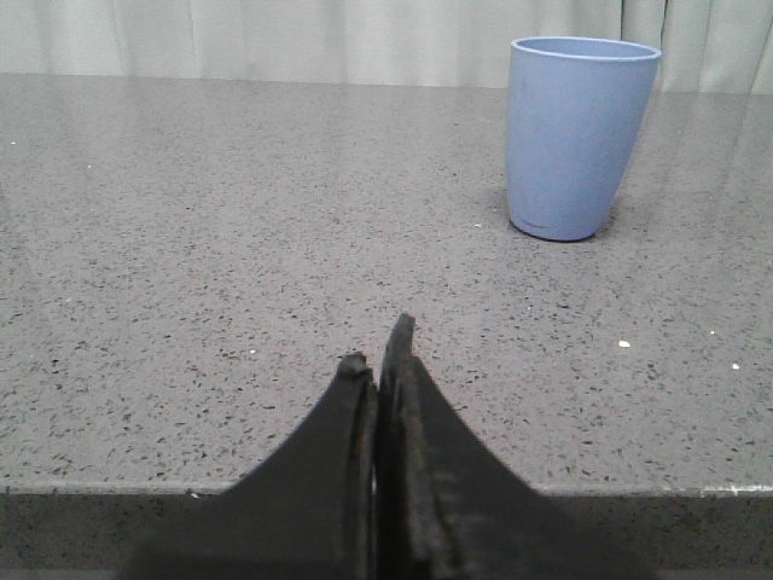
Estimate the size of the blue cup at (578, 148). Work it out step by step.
Real size ~ 12.1 cm
Edges: (571, 241), (587, 37)
Size in pixels = sqrt((587 - 571)**2 + (241 - 37)**2) = 205 px
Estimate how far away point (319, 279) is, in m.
0.30
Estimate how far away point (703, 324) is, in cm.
27.7
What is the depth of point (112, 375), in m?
0.23
